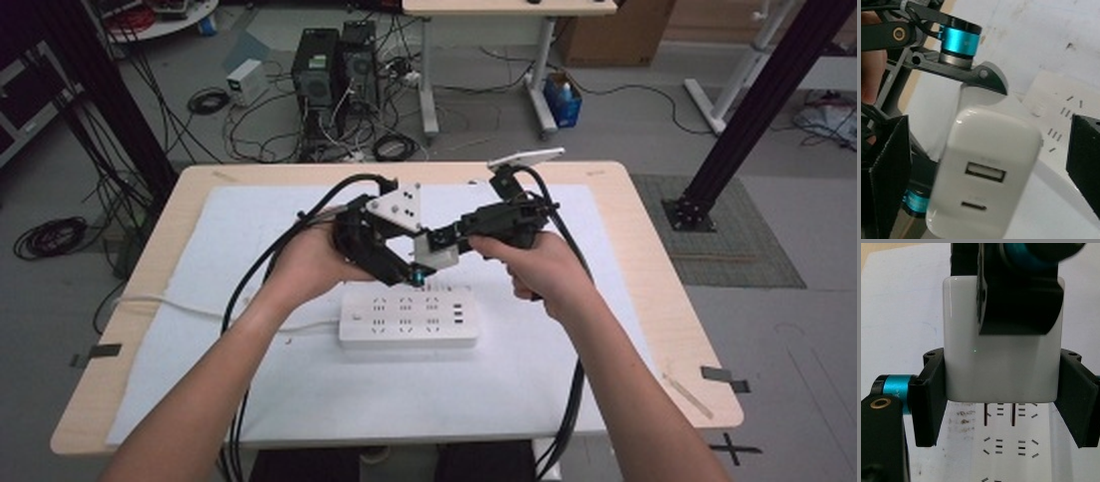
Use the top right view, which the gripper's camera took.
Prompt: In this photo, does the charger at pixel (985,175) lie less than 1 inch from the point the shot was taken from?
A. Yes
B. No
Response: B

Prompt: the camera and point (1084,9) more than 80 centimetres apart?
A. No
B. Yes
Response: A

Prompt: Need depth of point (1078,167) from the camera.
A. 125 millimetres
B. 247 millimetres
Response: A

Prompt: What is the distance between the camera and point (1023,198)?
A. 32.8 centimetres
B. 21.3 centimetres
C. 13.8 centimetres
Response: A

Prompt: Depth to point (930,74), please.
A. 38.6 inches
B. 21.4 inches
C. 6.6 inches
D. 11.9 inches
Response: B

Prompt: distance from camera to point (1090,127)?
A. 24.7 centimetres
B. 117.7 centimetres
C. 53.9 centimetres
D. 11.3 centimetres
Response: D

